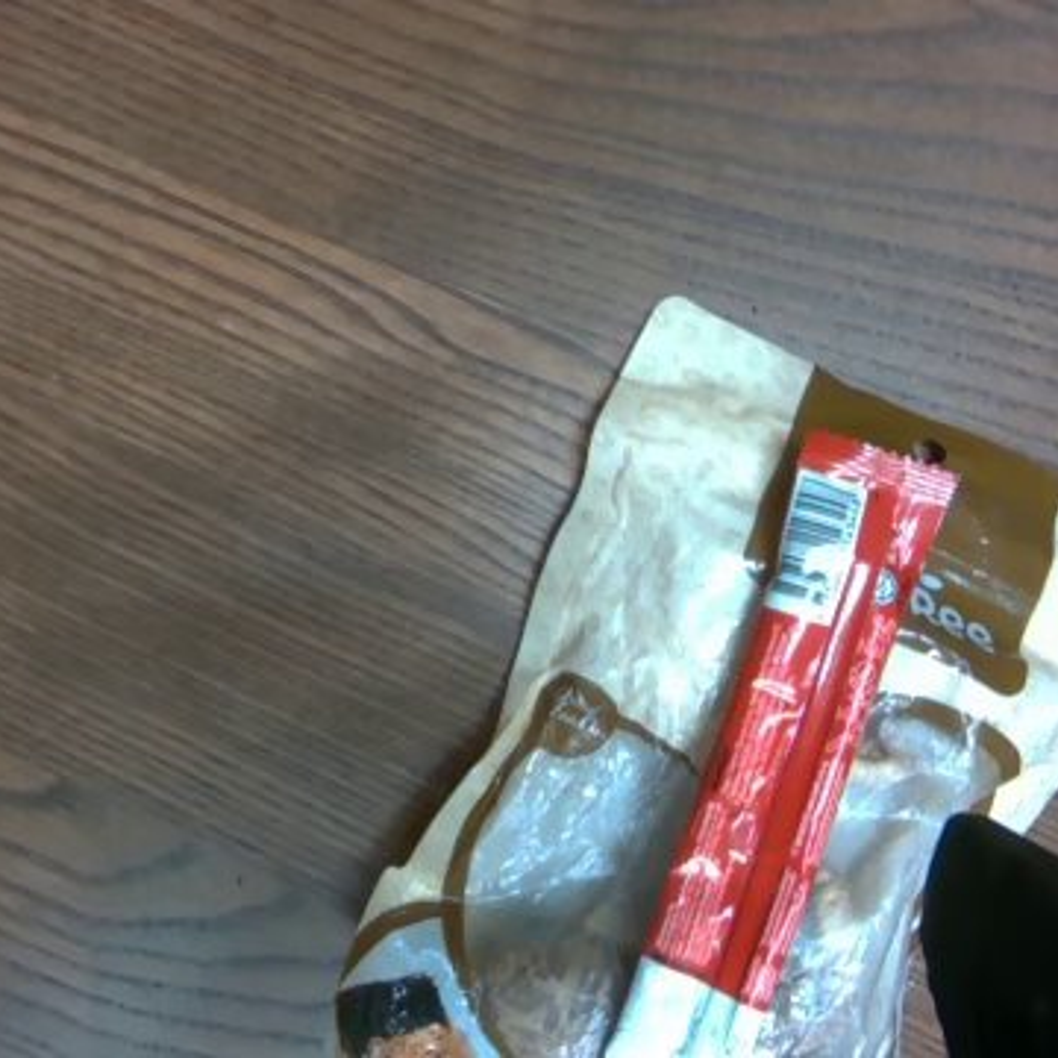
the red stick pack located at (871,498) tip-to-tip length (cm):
12
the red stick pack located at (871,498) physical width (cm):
3
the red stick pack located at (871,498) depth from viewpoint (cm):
21
